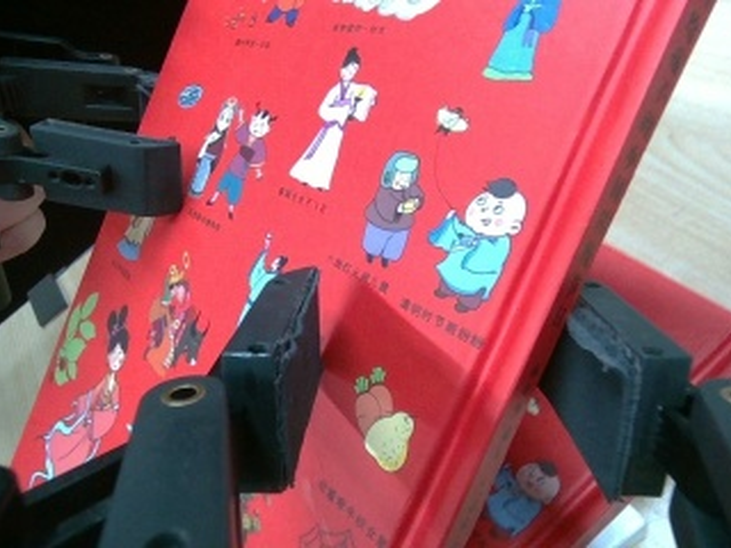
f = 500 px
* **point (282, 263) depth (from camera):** 110 mm
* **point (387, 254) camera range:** 89 mm
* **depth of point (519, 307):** 72 mm
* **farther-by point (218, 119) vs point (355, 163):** 56 mm
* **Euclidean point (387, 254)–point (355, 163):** 22 mm
